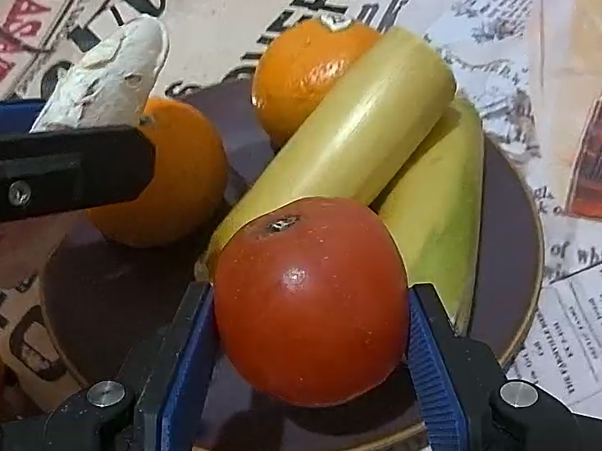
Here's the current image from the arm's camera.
**Farther one, the dark plate near (109, 296) or the red tomato near (310, 284)? Answer in a sentence.**
Comparing the dark plate near (109, 296) with the red tomato near (310, 284), the object at greater depth is the dark plate.

**is the red tomato near (310, 284) over 9.5cm wide**
no

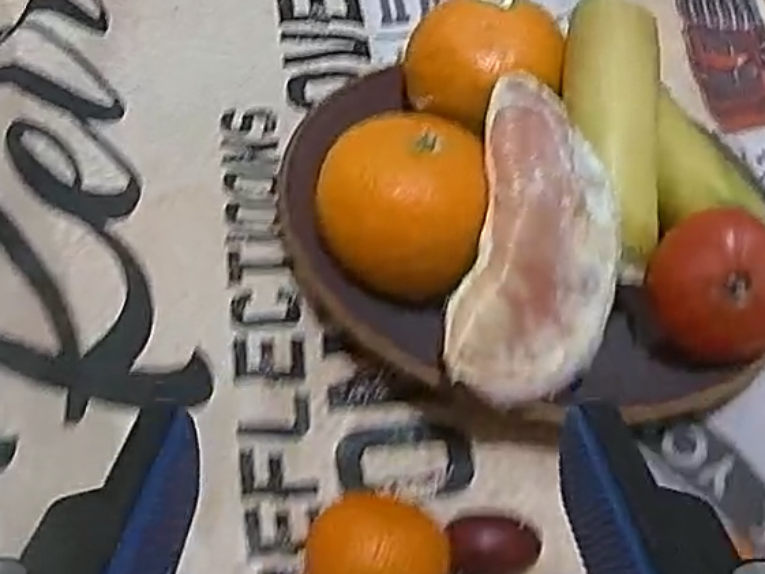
**is the large orange near (400, 191) over 10cm wide**
no

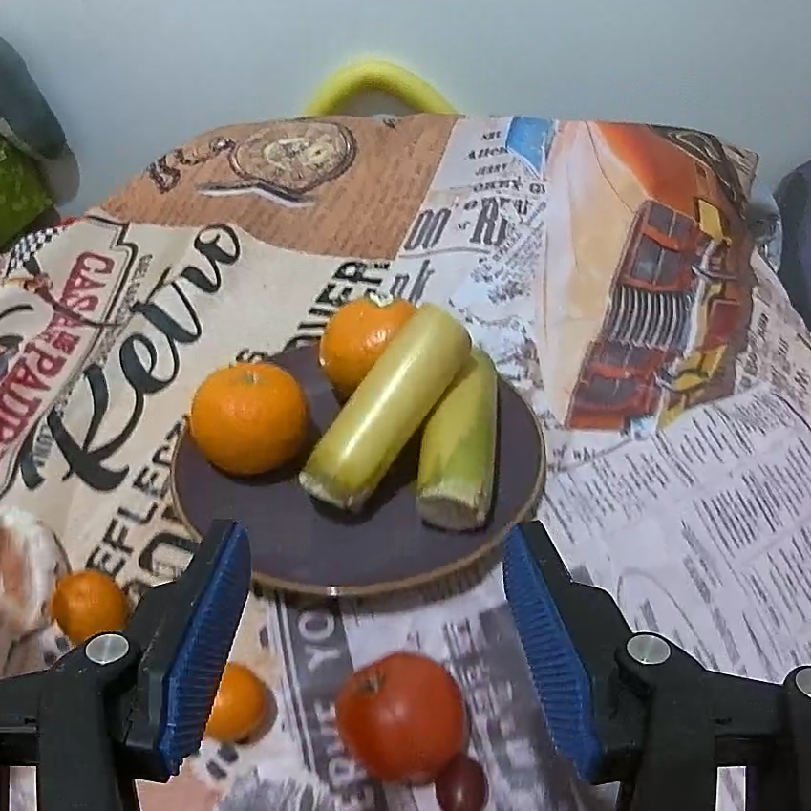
**is the yellow-green cut stalk near (424, 356) over 1cm wide**
yes

